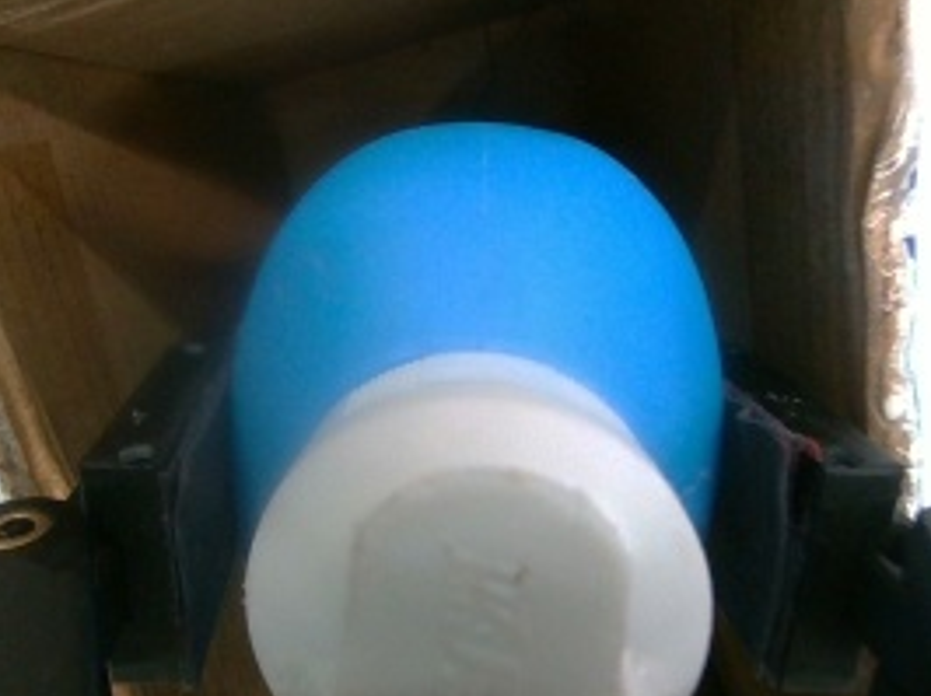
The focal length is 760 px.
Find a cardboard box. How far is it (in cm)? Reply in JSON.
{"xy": [169, 106], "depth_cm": 15.6}
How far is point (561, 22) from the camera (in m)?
0.214
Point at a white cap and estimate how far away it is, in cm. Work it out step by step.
Pixel: (477, 596)
Endpoints: (253, 552), (701, 552)
Apparent size = 701 - 253 = 448 px
Physical size ≈ 3.5 cm
Distance = focal length * physical size / apparent size = 760 * 3.5 / 448 = 5.9 cm
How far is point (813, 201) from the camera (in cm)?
8.0
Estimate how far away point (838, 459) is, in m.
0.067
